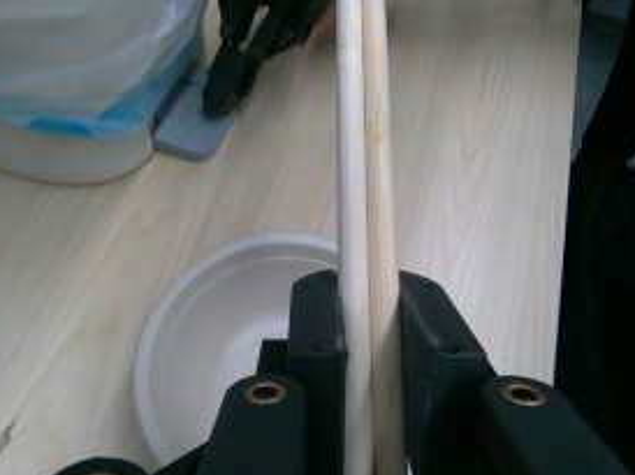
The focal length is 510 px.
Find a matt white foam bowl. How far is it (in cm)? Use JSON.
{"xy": [223, 307], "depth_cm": 25.6}
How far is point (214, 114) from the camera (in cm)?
31.5
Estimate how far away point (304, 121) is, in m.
0.344
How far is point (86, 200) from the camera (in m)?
0.305
